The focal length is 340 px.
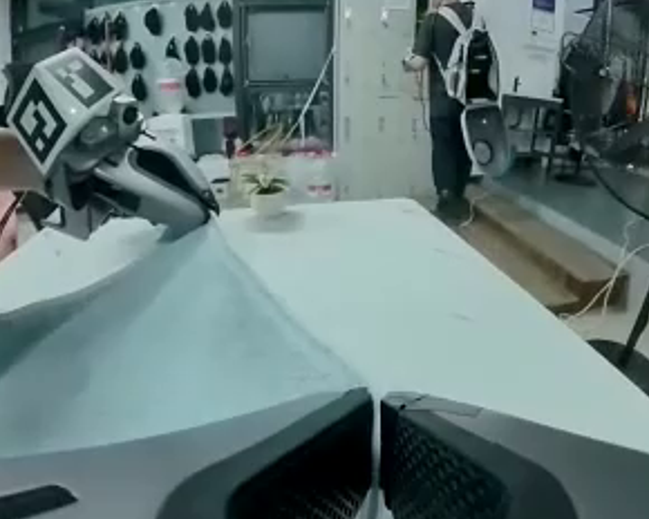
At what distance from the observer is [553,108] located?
2708mm

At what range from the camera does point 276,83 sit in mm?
3053

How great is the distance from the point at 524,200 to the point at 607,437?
247.9cm

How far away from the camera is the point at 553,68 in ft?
8.68

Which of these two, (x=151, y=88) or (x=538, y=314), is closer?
(x=538, y=314)

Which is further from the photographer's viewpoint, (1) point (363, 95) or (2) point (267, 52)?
(2) point (267, 52)

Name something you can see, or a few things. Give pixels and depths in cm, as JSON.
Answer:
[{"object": "small white pot", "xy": [256, 200], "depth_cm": 53.5}]

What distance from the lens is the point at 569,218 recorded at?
1823mm

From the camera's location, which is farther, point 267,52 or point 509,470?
point 267,52

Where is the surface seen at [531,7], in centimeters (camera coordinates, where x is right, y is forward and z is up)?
(195.1, 239.2, 245.6)

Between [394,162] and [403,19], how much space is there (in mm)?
1181

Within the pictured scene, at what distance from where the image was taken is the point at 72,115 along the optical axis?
226 millimetres

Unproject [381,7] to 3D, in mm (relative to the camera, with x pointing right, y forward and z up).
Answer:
(387, 2186, 1942)

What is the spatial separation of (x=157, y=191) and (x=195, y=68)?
345.0 cm

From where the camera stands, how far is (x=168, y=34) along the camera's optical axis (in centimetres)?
283.8

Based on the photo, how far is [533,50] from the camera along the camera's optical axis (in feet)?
8.45

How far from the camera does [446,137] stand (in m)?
1.98

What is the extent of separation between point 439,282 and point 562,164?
3680 millimetres
